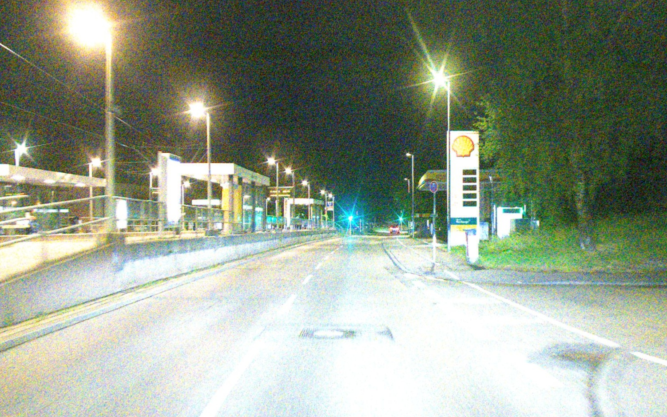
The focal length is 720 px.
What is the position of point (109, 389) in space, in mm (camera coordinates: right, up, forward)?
(-2001, -1545, 6487)

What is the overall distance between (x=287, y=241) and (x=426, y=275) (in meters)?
25.8

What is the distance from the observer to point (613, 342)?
878cm

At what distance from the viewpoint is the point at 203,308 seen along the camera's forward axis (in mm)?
12681

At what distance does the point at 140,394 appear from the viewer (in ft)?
21.0

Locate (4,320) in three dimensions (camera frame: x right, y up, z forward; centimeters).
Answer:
(-435, -142, 965)

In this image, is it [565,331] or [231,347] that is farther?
[565,331]

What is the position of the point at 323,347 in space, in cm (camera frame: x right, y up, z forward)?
(-12, -160, 864)

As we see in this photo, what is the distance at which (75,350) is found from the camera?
8.47m

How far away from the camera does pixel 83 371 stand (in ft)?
23.9

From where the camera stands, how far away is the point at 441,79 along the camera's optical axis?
34196 mm

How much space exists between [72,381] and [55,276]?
193 inches

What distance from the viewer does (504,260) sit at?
76.4 feet

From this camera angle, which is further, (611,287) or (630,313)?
(611,287)

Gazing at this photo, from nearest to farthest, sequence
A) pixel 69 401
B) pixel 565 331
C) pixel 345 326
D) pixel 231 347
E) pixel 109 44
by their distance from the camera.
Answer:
pixel 69 401 → pixel 231 347 → pixel 565 331 → pixel 345 326 → pixel 109 44

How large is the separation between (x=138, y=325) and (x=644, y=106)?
16.0 meters

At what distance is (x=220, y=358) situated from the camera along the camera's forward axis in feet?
25.9

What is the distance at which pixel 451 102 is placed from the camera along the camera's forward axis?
34.0 m

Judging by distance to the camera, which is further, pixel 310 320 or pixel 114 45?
pixel 114 45

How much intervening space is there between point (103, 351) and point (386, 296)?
7.60 m

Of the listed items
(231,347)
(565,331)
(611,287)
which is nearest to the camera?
(231,347)

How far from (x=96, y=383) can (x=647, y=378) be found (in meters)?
5.15

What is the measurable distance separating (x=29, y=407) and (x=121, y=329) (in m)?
4.12
